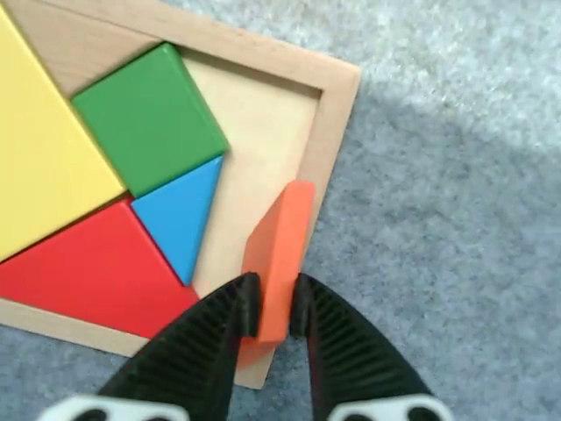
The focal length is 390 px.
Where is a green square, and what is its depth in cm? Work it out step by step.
Position in the image: (146, 114)
Edges: (120, 69), (181, 173)
Span in pixels = √((181 - 120)² + (173 - 69)²) = 121 px
Actual span ≈ 3.5 cm
Depth = focal length · actual span / span in pixels = 390 · 3.5 / 121 = 11.3 cm
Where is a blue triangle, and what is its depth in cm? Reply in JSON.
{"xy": [172, 210], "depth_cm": 12.9}
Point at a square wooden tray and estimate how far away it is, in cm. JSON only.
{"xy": [279, 96], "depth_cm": 12.7}
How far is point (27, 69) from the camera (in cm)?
11.8
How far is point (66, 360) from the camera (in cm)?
15.6
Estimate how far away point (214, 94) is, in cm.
12.7
